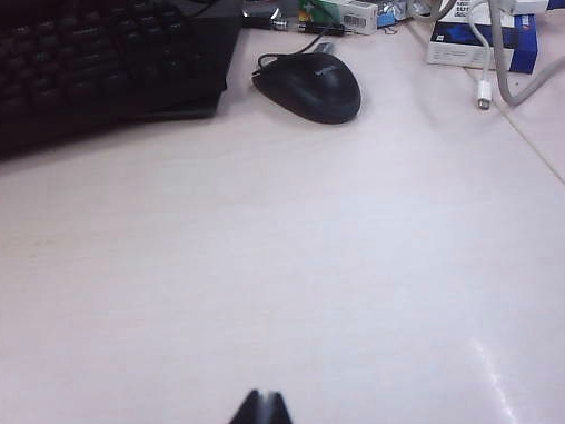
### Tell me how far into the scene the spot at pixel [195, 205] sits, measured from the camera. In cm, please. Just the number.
33.2

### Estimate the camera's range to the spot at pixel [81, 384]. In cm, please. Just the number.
24.0

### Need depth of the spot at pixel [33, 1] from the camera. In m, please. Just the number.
0.520

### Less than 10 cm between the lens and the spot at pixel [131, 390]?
No

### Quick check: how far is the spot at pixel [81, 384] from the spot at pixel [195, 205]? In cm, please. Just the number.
12.9

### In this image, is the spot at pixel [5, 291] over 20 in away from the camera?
No

